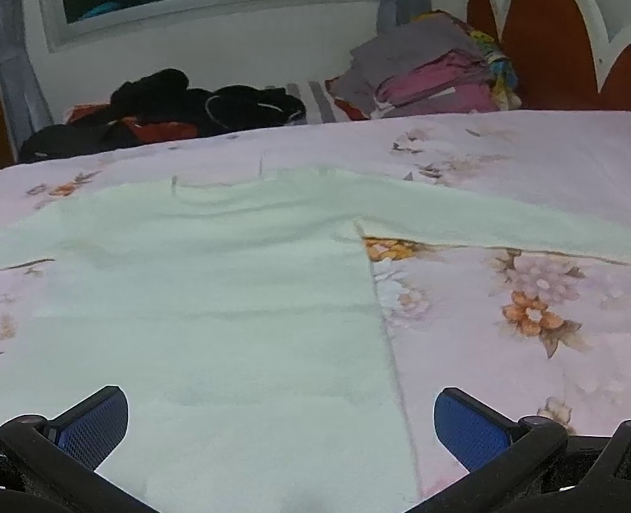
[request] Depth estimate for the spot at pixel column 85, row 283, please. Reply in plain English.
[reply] From the viewpoint of this photo, the spot at pixel column 85, row 283 is 48.6 centimetres away.
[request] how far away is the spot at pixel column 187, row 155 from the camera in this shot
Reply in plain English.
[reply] In this image, the depth of the spot at pixel column 187, row 155 is roughly 75.1 centimetres.
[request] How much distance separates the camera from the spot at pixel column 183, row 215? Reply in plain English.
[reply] The spot at pixel column 183, row 215 has a depth from the camera of 58.9 centimetres.
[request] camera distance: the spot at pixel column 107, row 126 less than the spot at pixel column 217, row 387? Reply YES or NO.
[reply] NO
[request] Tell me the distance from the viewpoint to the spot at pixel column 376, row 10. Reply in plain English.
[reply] The range from the camera to the spot at pixel column 376, row 10 is 201.7 centimetres.
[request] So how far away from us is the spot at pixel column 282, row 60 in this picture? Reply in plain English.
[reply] The spot at pixel column 282, row 60 lies at roughly 210.1 centimetres from the camera.
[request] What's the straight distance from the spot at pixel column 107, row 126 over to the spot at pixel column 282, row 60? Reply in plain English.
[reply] The actual distance between the spot at pixel column 107, row 126 and the spot at pixel column 282, row 60 is close to 100.4 centimetres.
